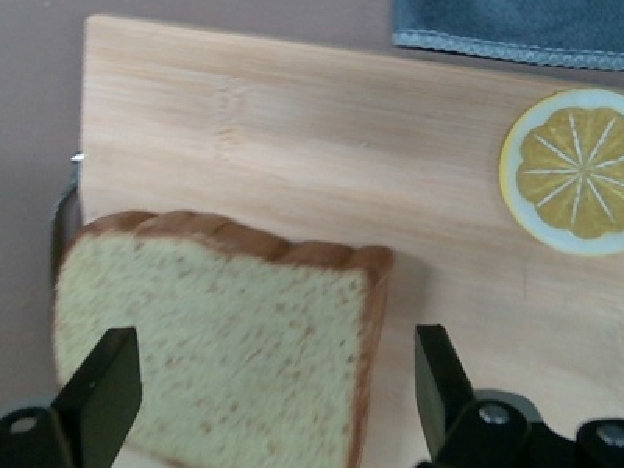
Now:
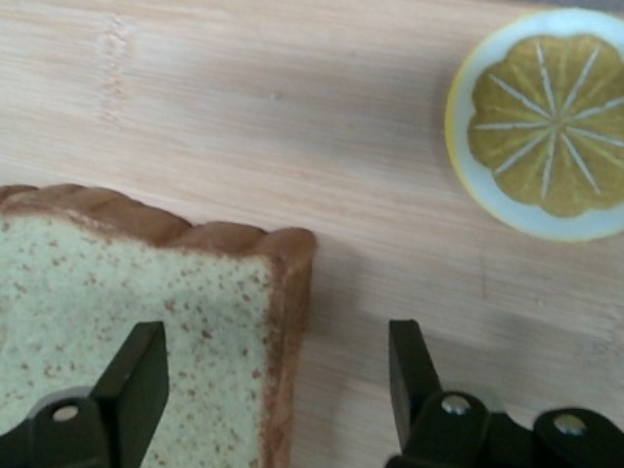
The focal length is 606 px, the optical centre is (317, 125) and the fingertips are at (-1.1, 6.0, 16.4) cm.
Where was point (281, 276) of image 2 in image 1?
[374, 284]
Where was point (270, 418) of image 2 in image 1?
[360, 393]
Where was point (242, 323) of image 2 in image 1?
[340, 320]
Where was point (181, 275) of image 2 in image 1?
[291, 284]
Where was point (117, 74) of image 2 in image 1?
[230, 123]
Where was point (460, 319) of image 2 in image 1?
[506, 313]
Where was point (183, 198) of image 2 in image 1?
[283, 222]
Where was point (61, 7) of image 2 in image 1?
[182, 68]
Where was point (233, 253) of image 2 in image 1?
[335, 267]
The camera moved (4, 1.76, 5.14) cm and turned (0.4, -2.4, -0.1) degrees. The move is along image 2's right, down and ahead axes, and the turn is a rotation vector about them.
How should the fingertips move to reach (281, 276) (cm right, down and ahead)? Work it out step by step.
In image 1: (374, 284)
Lens distortion: small
Corrected for the turn = (374, 284) rotated by (-0.4, 2.4, 0.1) degrees = (400, 289)
Shift in x = 400 - 281 = 119 px
Pixels from centre = 400 - 317 = 83 px
Depth = (focal length * move right - pixels from centre * move ahead) / shift = (606 * 4 - 83 * 5.14) / 119 = (2424 - 426.62) / 119 = 1997.38 / 119 = 16.8 cm
Right of the camera = (x - centre x) * depth / focal length = (281 - 317) * 16.8 / 606 = -1.0 cm
Down from the camera = (y - centre y) * depth / focal length = (276 - 125) * 16.8 / 606 = 4.2 cm
From the fingertips = (right, down, depth) - fingertips = (-1.0, 4.2, 16.8) - (-1.1, 6.0, 16.4) = (0.1, -1.8, 0.4) cm
Between the fingers? maybe
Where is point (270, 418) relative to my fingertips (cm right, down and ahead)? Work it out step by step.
In image 1: (360, 393)
Lens distortion: small
Corrected for the turn = (360, 393) rotated by (-0.4, 2.4, 0.1) degrees = (385, 399)
Shift in x = 385 - 270 = 115 px
Pixels from centre = 385 - 317 = 68 px
Depth = (focal length * move right - pixels from centre * move ahead) / shift = (606 * 4 - 68 * 5.14) / 115 = (2424 - 349.52) / 115 = 2074.48 / 115 = 18.0 cm
Right of the camera = (x - centre x) * depth / focal length = (270 - 317) * 18.0 / 606 = -1.4 cm
Down from the camera = (y - centre y) * depth / focal length = (418 - 125) * 18.0 / 606 = 8.7 cm
From the fingertips = (right, down, depth) - fingertips = (-1.4, 8.7, 18.0) - (-1.1, 6.0, 16.4) = (-0.3, 2.7, 1.6) cm
Between the fingers? no
